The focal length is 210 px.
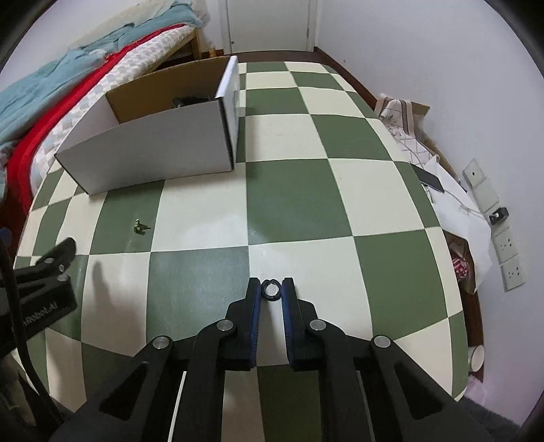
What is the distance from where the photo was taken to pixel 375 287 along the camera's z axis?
0.13 m

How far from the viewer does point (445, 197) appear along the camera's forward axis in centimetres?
46.1

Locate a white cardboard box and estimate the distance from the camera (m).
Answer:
(153, 149), 0.141 m

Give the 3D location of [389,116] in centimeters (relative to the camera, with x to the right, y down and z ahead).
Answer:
(40.0, -38.7, 54.5)

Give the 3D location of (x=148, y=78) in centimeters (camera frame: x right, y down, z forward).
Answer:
(-14.7, -18.2, 16.8)

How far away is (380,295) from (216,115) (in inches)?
6.62

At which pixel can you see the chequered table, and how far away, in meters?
(340, 203), 0.161 meters

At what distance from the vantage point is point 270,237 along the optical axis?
0.15m

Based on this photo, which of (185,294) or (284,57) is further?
(284,57)

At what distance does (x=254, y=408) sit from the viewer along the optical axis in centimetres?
9.4

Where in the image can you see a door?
(268, 24)

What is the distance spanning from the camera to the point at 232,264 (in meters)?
0.14

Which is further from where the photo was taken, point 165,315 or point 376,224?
point 376,224

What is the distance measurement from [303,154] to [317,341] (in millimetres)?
162

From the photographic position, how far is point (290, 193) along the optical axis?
0.542ft

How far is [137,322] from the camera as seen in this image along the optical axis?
0.12m

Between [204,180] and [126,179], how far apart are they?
0.08m

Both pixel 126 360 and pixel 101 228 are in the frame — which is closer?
pixel 126 360

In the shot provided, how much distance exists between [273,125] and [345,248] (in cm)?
15.2

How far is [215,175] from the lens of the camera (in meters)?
0.17

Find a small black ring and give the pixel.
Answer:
[271, 289]
